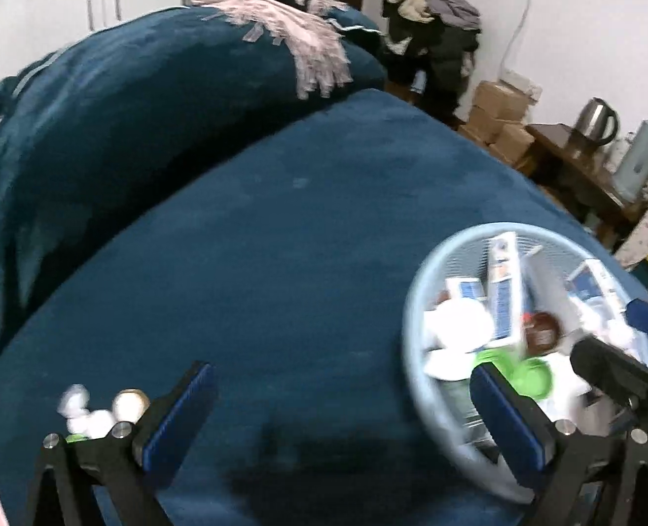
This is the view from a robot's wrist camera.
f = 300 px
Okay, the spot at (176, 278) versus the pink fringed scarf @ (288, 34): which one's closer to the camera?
The spot at (176, 278) sits closer.
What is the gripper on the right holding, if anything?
It doesn't appear to be holding anything; its open jaws are over the basket of small items.
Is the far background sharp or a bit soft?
A bit soft
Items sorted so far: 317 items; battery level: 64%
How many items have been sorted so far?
317 items
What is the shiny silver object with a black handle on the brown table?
A kettle or jug
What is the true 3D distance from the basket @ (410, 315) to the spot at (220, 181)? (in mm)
It's about 359 mm.
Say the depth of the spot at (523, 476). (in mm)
Depth: 54 mm.
